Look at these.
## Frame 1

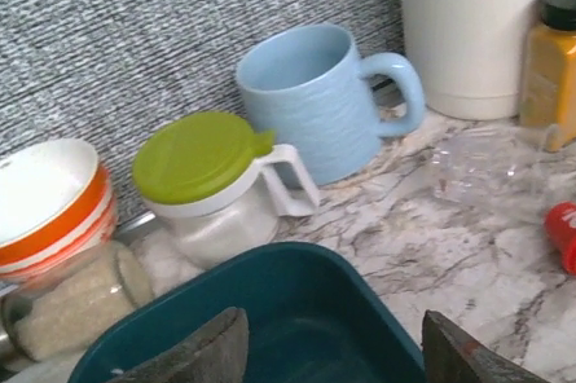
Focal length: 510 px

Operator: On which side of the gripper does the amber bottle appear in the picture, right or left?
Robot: right
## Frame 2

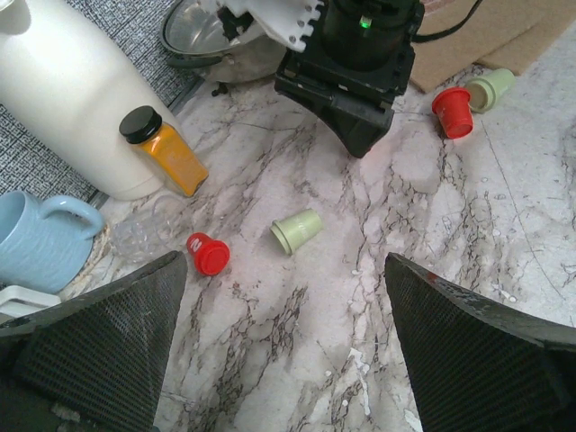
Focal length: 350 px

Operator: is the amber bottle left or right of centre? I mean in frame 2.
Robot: left
